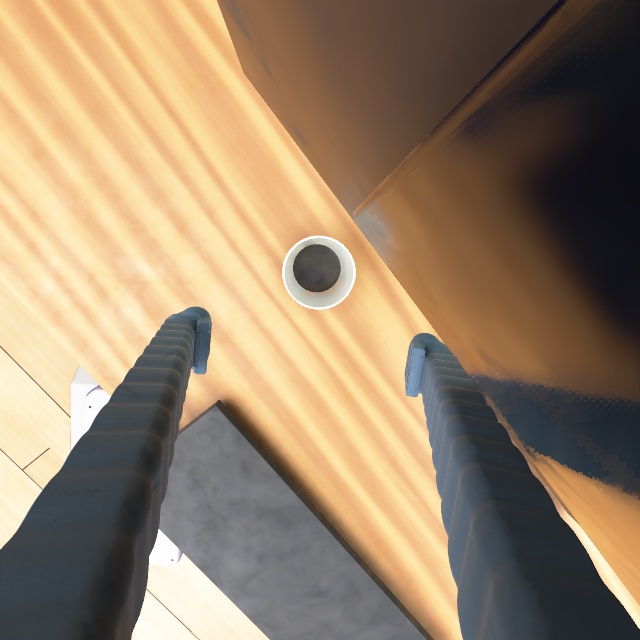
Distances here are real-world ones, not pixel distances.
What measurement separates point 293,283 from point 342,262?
66mm

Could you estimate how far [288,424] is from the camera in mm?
512

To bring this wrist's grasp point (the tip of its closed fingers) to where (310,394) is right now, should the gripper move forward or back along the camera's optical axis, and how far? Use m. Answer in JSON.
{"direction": "forward", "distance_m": 0.203}

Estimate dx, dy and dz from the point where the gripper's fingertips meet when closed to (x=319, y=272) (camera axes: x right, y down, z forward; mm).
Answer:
(8, -85, 171)

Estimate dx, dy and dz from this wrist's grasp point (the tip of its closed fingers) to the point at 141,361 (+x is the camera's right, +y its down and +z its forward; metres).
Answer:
(-0.073, -0.005, -0.135)

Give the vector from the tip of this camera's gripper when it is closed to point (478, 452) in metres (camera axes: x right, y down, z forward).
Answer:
(0.060, 0.019, -0.184)

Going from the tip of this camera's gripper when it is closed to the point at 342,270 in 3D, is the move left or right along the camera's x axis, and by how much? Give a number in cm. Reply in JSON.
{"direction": "right", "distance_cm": 3.6}

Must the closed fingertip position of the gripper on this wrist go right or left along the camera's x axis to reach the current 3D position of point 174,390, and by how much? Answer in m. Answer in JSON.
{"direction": "left", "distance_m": 0.049}

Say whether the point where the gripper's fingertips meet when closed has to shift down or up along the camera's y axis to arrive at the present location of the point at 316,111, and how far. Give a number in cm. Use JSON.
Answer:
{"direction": "up", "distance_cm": 8.2}

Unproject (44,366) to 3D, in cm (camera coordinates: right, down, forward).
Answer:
(-95.4, 16.1, 126.4)

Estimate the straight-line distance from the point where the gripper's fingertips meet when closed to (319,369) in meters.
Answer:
0.20

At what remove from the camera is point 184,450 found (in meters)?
0.48

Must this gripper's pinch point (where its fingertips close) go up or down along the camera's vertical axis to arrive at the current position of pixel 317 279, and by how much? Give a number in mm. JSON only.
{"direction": "up", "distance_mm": 76}

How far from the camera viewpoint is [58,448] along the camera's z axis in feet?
4.32

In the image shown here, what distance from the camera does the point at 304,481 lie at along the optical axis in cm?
52.8

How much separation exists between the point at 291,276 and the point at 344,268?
6.3cm

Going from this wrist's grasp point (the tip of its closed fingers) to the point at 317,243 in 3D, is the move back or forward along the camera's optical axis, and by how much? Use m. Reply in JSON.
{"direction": "forward", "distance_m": 0.145}

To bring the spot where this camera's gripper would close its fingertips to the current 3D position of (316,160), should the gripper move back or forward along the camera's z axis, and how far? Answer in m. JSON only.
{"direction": "back", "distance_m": 0.151}

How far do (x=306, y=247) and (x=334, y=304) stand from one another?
14.1 cm

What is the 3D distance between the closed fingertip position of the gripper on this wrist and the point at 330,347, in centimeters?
19.4
